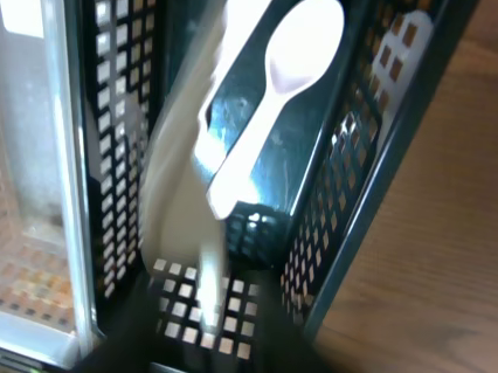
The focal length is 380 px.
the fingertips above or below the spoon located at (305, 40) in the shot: below
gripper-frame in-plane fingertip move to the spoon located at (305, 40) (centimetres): 4.9 right, then 4.7 up
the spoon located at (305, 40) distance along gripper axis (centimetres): 12.8
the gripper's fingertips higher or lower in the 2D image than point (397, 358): higher
